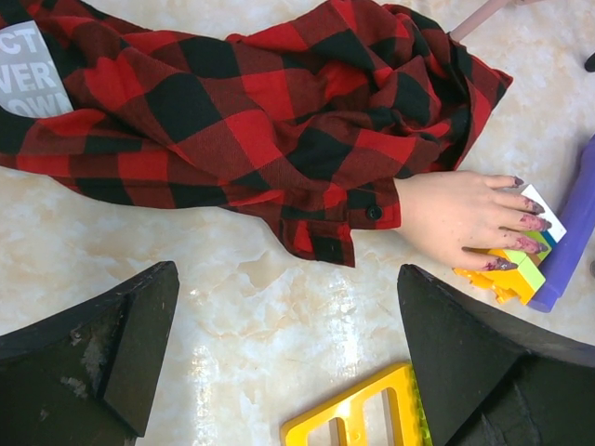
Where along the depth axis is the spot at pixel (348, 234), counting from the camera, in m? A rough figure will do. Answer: In camera coordinates, the spot at pixel (348, 234) has a depth of 0.38 m.
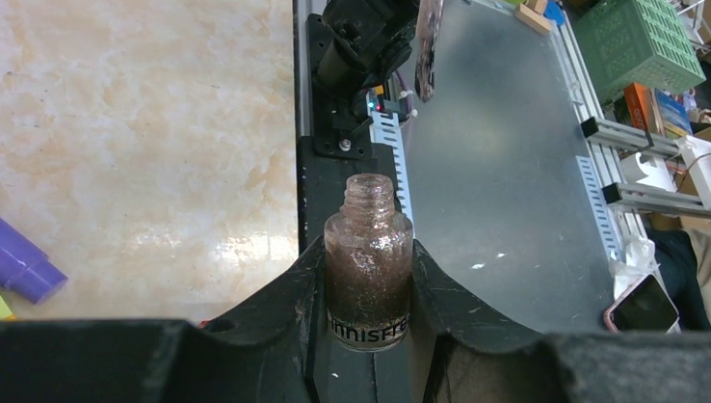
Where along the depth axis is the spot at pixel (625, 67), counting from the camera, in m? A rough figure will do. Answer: In camera coordinates, the spot at pixel (625, 67) has a depth of 1.30 m.
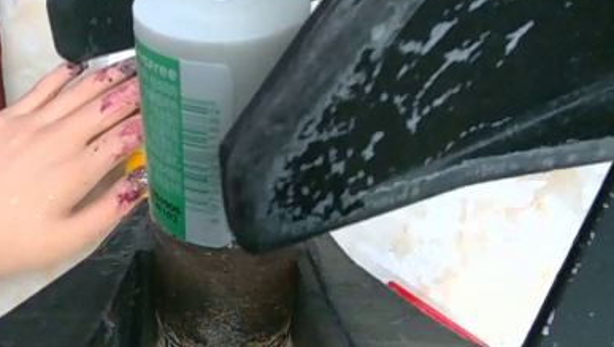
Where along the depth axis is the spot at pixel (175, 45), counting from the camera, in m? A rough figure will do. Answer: In camera coordinates, the spot at pixel (175, 45) has a depth of 0.08 m.
